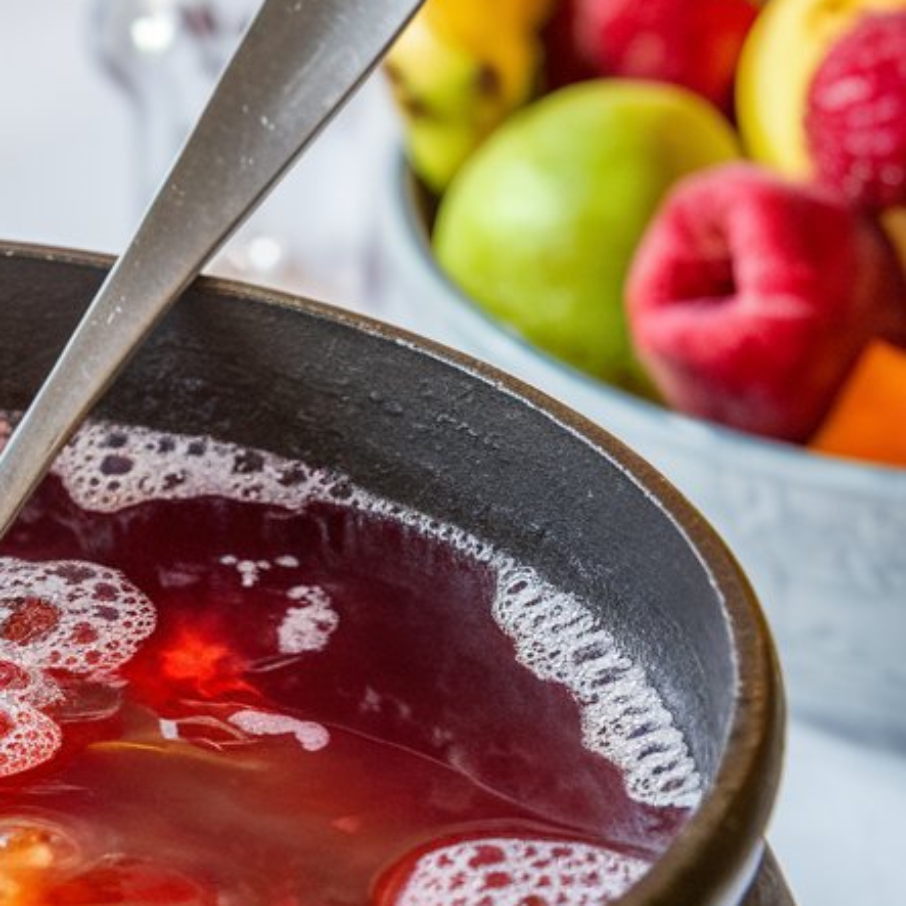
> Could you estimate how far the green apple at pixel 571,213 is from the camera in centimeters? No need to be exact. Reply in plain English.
Depth: 85 cm.
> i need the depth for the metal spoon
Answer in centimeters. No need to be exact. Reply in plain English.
It's roughly 67 cm from the lens.
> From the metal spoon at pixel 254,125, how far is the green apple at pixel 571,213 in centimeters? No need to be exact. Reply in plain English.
20 cm or so.
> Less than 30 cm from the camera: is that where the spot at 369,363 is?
no
